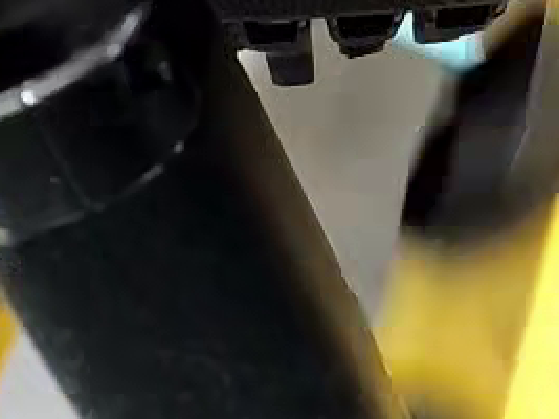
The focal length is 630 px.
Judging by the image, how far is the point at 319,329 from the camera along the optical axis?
7.1cm

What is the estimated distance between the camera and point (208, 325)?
0.067 meters

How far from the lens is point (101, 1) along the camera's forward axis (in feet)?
0.188

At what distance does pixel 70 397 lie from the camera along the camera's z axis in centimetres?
7.2

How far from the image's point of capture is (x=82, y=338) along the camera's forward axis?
0.218ft

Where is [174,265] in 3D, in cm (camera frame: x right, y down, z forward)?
(-1.0, 0.5, 6.3)

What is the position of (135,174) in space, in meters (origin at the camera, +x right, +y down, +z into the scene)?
(-0.013, -0.003, 0.059)

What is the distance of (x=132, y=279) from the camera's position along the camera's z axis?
0.208 feet

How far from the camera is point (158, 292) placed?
6.4 centimetres

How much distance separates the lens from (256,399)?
0.071 meters

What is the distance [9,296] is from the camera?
0.215 ft
